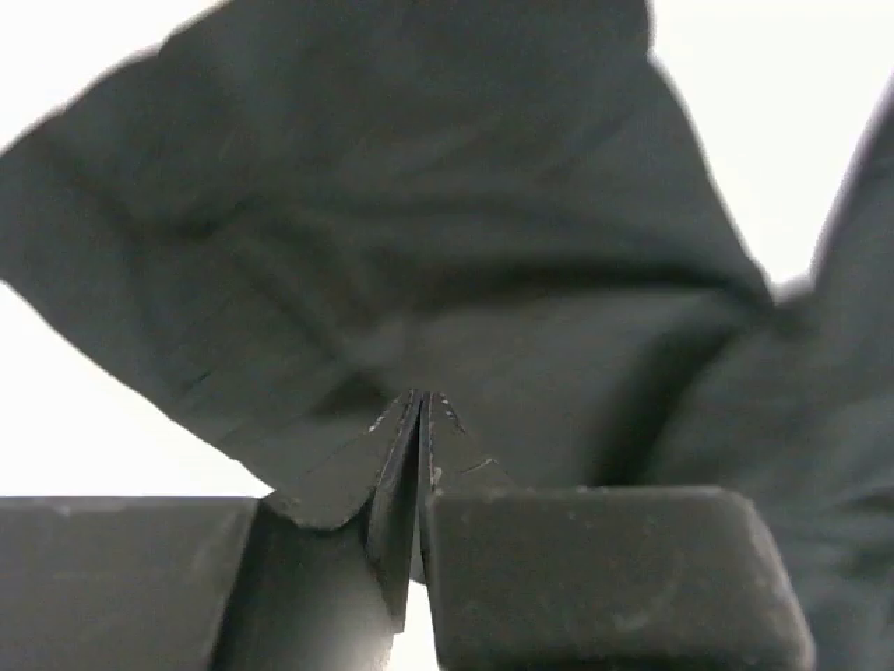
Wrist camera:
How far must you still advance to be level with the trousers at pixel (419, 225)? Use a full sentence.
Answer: Only counting the approach direction, the trousers at pixel (419, 225) is forward of the fingertip plane by 0.073 m.
